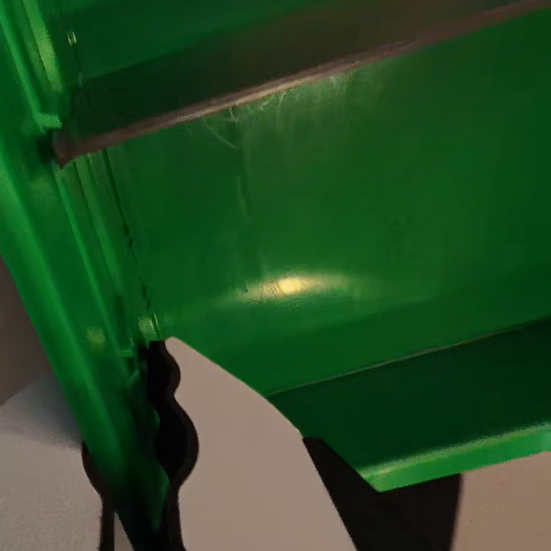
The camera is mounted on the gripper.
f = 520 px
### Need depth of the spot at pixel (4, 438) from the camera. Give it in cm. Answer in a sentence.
The range from the camera to the spot at pixel (4, 438) is 8.1 cm.

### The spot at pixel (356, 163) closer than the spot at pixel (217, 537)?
No

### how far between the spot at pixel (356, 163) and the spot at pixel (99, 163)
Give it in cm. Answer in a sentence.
The 3D distance between the spot at pixel (356, 163) and the spot at pixel (99, 163) comes to 8.1 cm.

